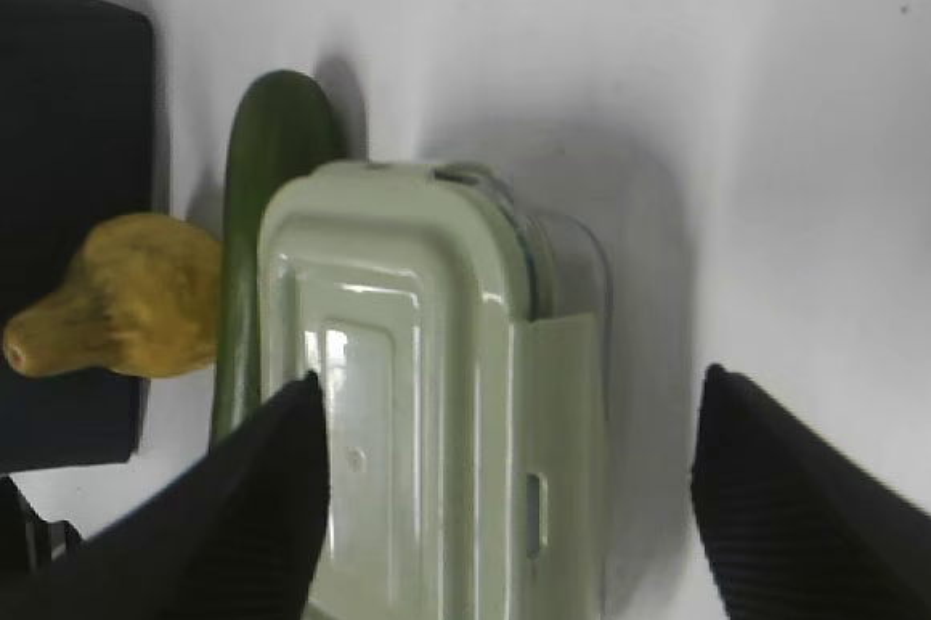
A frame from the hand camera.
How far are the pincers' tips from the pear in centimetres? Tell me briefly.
22.9 cm away.

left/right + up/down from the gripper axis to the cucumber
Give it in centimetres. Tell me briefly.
It needs 7.1 cm to the left and 0.4 cm up.

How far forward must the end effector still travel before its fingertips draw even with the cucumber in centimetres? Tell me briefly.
15.9 cm ahead.

